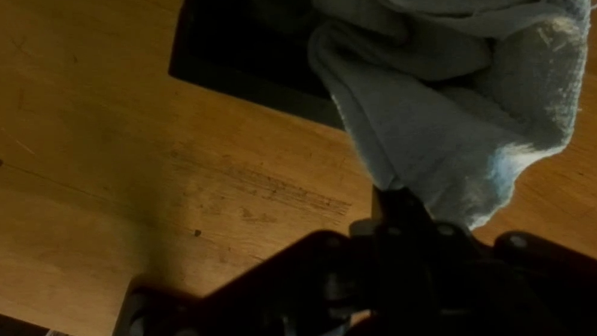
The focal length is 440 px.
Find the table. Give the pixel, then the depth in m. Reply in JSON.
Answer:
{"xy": [79, 118], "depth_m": 0.317}

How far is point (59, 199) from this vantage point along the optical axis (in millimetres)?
347

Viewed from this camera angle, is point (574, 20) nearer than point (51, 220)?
Yes

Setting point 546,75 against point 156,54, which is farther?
point 156,54

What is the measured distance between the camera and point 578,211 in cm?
33.2

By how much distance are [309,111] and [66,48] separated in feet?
0.700

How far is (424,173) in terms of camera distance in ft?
0.506

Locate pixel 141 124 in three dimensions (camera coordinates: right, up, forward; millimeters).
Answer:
(-112, 31, 317)

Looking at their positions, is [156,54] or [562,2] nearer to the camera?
[562,2]

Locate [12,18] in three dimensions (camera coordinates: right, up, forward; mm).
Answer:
(-185, 97, 289)

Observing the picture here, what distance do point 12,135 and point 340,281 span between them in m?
0.304

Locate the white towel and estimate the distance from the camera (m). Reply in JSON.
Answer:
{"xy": [444, 65], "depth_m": 0.174}

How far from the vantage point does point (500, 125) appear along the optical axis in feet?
0.514

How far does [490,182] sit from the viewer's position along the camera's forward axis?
0.496ft

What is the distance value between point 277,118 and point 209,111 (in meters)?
0.048

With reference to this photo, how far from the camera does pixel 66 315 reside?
399 mm

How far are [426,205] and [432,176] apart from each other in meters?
0.010

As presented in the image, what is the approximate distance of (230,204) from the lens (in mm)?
342

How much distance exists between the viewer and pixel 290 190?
0.335m
